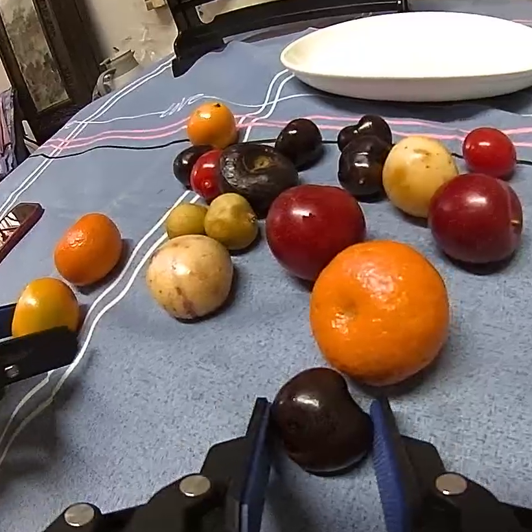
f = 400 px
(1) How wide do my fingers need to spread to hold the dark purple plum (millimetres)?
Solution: 25
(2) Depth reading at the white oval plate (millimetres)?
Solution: 323
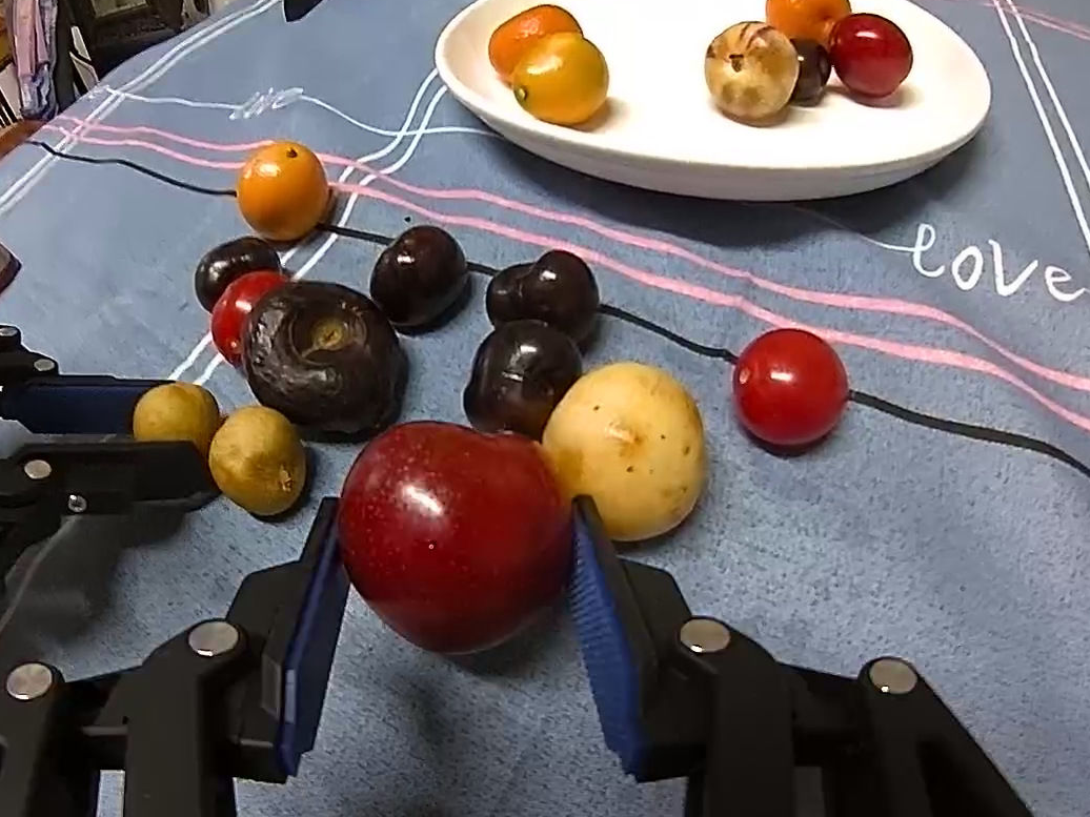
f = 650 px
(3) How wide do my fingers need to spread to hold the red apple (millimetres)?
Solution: 39
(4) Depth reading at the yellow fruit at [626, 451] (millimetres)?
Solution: 121
